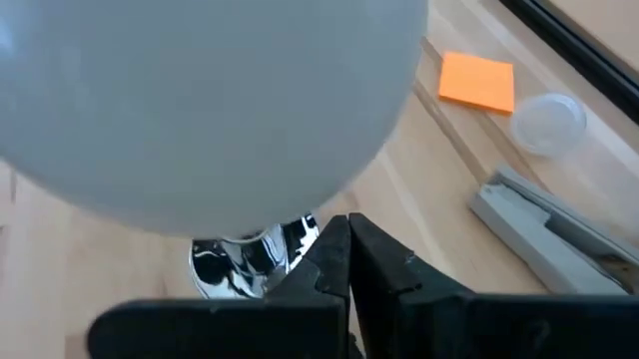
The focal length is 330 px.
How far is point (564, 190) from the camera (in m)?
0.286
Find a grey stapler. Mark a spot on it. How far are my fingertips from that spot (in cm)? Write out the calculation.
Where the fingertips would meet: pixel (350, 234), depth ~ 10.9 cm
Grey stapler: pixel (582, 260), depth ~ 22.5 cm
Forward = object depth - fingertip depth = 22.5 - 10.9 = 11.6 cm
Right of the fingertips ~ 17.4 cm
Down from the fingertips ~ 3.9 cm
Total distance = sqrt(forward**2 + right**2 + down**2) = sqrt(11.6**2 + 17.4**2 + 3.9**2) = 21.3 cm
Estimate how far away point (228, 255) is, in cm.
21.3
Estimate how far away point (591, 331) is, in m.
0.035
